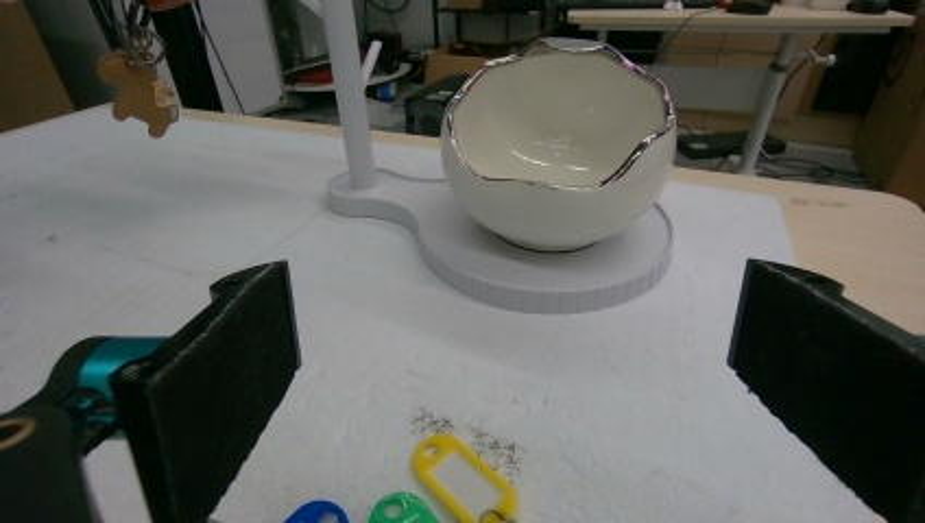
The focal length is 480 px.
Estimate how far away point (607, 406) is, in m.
0.209
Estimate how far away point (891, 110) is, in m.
1.744
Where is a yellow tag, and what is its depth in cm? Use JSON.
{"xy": [463, 476], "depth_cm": 18.1}
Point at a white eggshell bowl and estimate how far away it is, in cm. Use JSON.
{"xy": [561, 153], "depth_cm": 32.7}
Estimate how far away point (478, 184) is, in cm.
24.9
